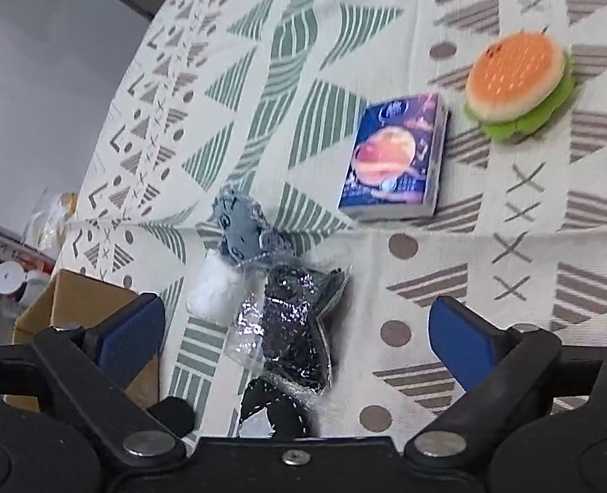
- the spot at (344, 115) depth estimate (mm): 315
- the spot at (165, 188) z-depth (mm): 487
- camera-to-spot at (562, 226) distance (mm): 199
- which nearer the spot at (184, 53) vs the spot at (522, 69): spot at (522, 69)
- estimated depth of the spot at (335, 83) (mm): 326
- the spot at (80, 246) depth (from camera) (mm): 588
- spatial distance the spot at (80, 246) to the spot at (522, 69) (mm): 549
